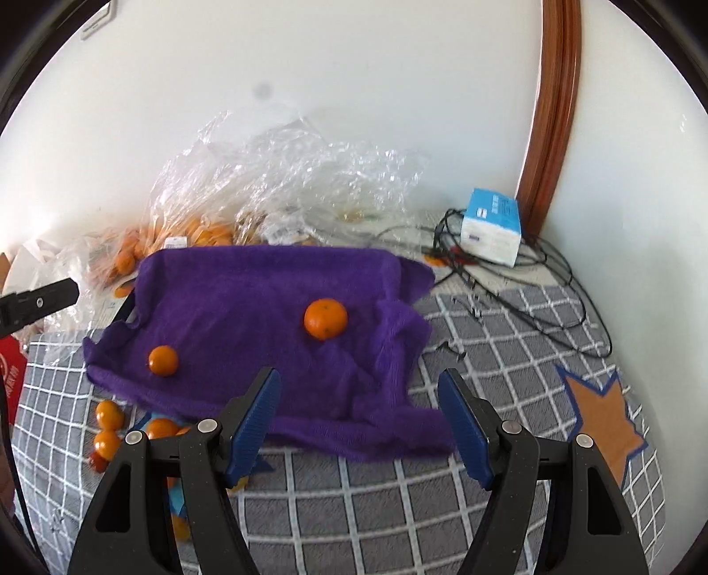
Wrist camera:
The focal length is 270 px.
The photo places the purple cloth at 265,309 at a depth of 29 cm.
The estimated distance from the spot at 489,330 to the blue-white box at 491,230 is 15 cm.
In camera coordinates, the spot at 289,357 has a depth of 25 cm.
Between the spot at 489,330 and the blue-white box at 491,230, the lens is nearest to the spot at 489,330.
